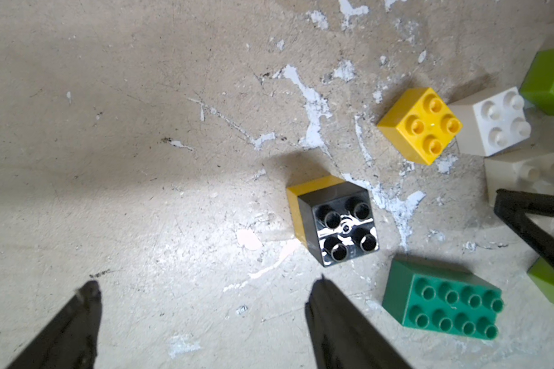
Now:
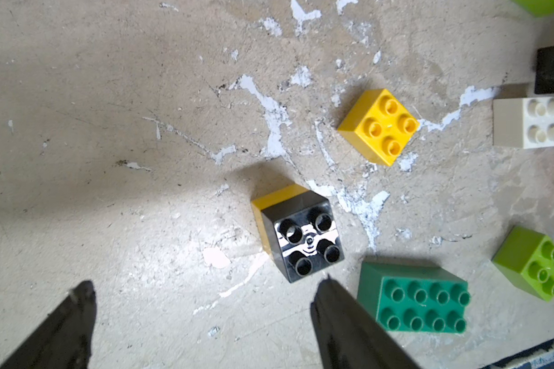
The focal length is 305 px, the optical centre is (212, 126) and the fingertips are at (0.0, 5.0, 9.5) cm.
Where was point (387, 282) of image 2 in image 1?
[418, 280]
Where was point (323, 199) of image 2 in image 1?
[361, 189]
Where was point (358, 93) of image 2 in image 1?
[401, 90]
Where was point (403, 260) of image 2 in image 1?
[434, 262]
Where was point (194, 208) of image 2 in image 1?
[231, 190]
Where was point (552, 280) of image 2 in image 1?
out of view
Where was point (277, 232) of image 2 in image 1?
[315, 216]
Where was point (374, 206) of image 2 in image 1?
[408, 205]
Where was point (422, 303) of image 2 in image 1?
[452, 305]
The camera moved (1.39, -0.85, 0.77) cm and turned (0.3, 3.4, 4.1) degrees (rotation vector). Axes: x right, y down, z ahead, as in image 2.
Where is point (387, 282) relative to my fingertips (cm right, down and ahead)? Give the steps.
Match in image 1: (418, 280)
Lens distortion: small
Corrected for the turn = (418, 280) rotated by (-0.3, -3.4, -4.1) degrees = (403, 262)
Shift in y = 262 − 282 = -20 px
Pixels from centre = 262 − 126 = 136 px
Depth = (focal length × move down − pixels from centre × move ahead) ÷ shift = (305 × (-0.85) − 136 × 0.77) ÷ (-20) = (-259.25 − 104.72) ÷ (-20) = -363.97 ÷ (-20) = 18.2 cm
Right of the camera ≈ 10.5 cm
Down from the camera ≈ 8.7 cm
From the fingertips = (right, down, depth) − fingertips = (10.5, 8.7, 18.2) − (0.0, 5.0, 9.5) = (10.5, 3.7, 8.7) cm
Would the fingertips close on that exact spot? no
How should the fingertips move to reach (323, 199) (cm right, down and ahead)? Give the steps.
Match in image 1: (361, 189)
Lens distortion: small
Corrected for the turn = (361, 189) rotated by (-0.3, -3.4, -4.1) degrees = (343, 179)
Shift in x = 343 − 323 = 20 px
Pixels from centre = 343 − 212 = 131 px
Depth = (focal length × move right − pixels from centre × move ahead) ÷ shift = (305 × 1.39 − 131 × 0.77) ÷ 20 = (423.95 − 100.87) ÷ 20 = 323.08 ÷ 20 = 16.2 cm
Right of the camera ≈ 5.8 cm
Down from the camera ≈ 3.6 cm
From the fingertips = (right, down, depth) − fingertips = (5.8, 3.6, 16.2) − (0.0, 5.0, 9.5) = (5.8, -1.4, 6.7) cm
Would the fingertips close on that exact spot? no
